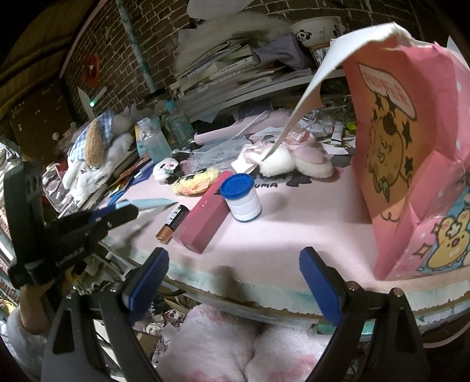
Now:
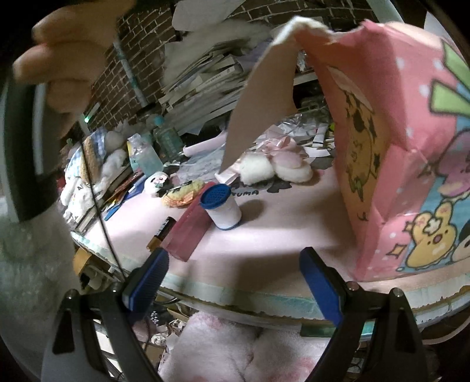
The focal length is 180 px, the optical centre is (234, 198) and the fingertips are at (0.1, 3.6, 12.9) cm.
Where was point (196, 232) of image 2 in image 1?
[213, 223]
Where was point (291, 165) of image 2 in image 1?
[312, 160]
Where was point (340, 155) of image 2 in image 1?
[360, 155]
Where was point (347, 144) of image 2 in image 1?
[370, 144]
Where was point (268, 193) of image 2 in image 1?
[288, 187]
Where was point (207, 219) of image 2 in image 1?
[224, 210]
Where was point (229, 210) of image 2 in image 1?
[249, 202]
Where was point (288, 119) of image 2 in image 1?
[306, 114]
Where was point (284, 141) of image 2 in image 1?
[304, 136]
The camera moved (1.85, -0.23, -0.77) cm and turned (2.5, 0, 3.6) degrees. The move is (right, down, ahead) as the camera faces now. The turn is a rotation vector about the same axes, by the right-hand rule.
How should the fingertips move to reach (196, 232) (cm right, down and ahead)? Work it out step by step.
Same point in image 1: (213, 223)
Lens distortion: small
With the camera's turn undone = (213, 223) rotated by (-2.5, 0, -3.6) degrees = (215, 232)
Shift in x = 215 - 196 = 19 px
Pixels from centre = 215 - 234 = -19 px
Depth = (focal length * move right - pixels from centre * move ahead) / shift = (180 * 1.85 - (-19) * (-0.77)) / 19 = (333 - 14.63) / 19 = 318.37 / 19 = 16.8 cm
Right of the camera = (x - centre x) * depth / focal length = (196 - 234) * 16.8 / 180 = -3.5 cm
Down from the camera = (y - centre y) * depth / focal length = (232 - 198) * 16.8 / 180 = 3.2 cm
Offset = (right, down, depth) - fingertips = (-3.5, 3.2, 16.8) - (0.1, 3.6, 12.9) = (-3.6, -0.4, 3.9) cm
Would the fingertips close on that exact spot? no
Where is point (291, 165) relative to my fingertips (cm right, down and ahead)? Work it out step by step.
Same point in image 1: (312, 160)
Lens distortion: too large to triangulate
Depth: about 17.6 cm
Right of the camera: about 5.8 cm
Down from the camera: about -3.4 cm
Offset = (right, down, depth) - fingertips = (5.8, -3.4, 17.6) - (0.1, 3.6, 12.9) = (5.7, -7.0, 4.7) cm
Would the fingertips close on that exact spot? no
